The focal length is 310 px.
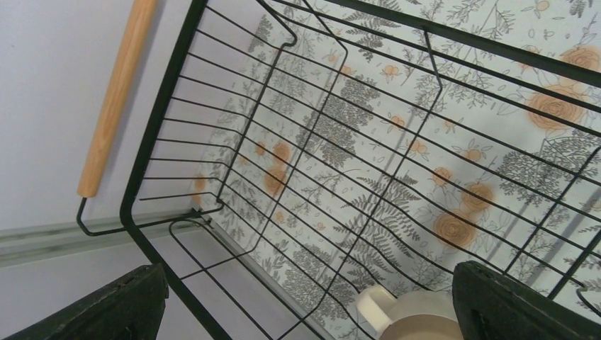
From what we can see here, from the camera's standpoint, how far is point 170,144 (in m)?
0.449

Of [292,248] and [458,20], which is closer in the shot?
[458,20]

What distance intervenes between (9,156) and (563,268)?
553 mm

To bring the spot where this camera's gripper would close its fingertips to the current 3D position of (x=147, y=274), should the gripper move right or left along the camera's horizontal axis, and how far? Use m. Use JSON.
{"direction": "left", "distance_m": 0.045}

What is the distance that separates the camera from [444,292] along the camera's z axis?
1.066 feet

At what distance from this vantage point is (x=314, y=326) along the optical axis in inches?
15.92

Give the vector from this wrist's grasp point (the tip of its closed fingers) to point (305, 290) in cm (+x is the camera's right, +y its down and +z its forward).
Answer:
(0.4, 12.8, 31.7)

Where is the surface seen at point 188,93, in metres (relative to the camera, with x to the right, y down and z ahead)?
(-0.158, -0.106, 0.428)

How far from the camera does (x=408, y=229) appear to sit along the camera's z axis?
1.134ft

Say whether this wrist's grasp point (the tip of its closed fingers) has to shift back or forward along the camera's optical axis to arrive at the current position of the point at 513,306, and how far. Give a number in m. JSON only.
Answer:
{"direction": "back", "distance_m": 0.028}

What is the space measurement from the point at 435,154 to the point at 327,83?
164mm

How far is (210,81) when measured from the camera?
44.4 cm

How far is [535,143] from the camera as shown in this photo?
0.287 metres

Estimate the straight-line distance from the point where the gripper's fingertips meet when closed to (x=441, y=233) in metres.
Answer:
0.279

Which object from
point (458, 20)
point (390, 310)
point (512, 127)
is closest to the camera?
point (390, 310)

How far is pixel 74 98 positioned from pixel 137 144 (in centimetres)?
9.6

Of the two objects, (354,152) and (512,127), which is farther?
(354,152)

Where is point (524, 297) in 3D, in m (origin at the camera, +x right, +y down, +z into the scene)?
(0.049, 0.028, 0.066)

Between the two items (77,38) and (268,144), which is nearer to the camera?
(77,38)

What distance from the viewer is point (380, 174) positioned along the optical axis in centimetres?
36.4

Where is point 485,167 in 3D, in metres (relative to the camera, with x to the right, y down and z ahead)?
(0.184, -0.002, 0.305)

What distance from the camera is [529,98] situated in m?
0.290

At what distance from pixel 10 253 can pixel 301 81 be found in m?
0.401

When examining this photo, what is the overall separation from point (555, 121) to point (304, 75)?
283mm

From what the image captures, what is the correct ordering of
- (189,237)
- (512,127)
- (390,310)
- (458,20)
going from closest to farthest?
1. (390,310)
2. (512,127)
3. (458,20)
4. (189,237)

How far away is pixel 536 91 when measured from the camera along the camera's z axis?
28.7 cm

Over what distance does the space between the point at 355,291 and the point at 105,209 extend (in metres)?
0.359
